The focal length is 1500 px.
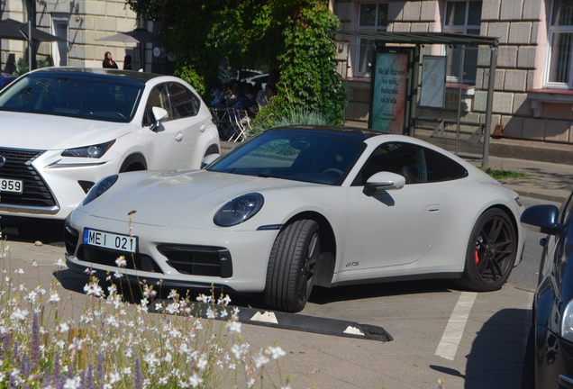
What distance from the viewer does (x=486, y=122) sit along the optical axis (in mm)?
28859

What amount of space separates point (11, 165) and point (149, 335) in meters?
7.37

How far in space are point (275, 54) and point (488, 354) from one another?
30282mm

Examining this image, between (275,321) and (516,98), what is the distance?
25328 mm

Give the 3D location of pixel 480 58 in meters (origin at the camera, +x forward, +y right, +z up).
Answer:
(28.92, 3.74, 2.63)

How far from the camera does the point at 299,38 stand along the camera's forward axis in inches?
1455

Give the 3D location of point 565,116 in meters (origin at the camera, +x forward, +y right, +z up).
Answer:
(32.86, 6.10, 1.70)

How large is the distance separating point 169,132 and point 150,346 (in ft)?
34.6

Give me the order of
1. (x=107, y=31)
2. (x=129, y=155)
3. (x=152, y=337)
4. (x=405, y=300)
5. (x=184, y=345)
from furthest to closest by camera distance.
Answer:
(x=107, y=31) > (x=129, y=155) > (x=405, y=300) > (x=152, y=337) > (x=184, y=345)

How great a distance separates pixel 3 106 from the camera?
53.1ft

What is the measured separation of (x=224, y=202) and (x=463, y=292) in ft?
10.9

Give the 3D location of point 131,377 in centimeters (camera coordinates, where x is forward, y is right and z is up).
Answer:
(575, -59, -70)

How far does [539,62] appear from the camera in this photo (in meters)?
33.8

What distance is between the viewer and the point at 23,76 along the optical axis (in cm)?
1728

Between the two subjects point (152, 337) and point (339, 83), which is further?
point (339, 83)

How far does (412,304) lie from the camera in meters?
11.7

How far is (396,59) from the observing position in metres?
31.1

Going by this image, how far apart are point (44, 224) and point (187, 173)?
4.90 m

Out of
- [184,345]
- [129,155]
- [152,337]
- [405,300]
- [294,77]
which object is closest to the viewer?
[184,345]

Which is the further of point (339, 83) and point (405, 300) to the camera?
point (339, 83)

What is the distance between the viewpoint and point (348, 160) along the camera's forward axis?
11.5 m

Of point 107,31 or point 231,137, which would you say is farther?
point 107,31

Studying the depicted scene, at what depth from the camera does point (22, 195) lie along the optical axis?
1364 centimetres
